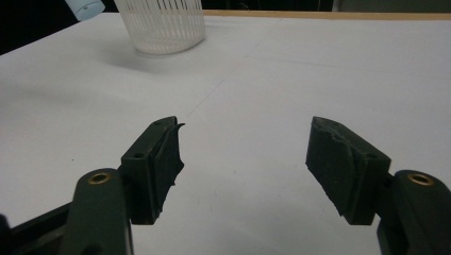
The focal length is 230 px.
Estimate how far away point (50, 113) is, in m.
0.276
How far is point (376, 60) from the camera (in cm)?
26.0
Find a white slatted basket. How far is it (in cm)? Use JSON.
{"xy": [165, 23], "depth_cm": 31.4}
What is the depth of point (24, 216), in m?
0.172
